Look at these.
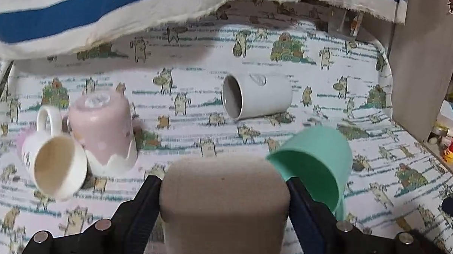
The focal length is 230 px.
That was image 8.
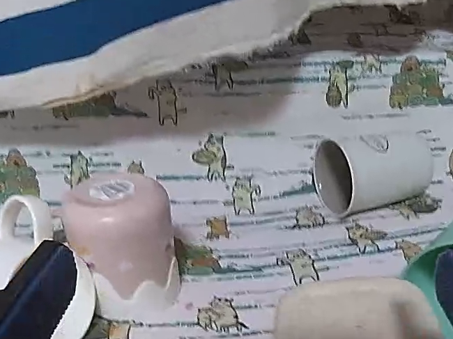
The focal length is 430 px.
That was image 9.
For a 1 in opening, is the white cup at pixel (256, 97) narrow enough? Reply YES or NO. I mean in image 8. NO.
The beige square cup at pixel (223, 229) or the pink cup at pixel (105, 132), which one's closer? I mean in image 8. The beige square cup, by the look of it.
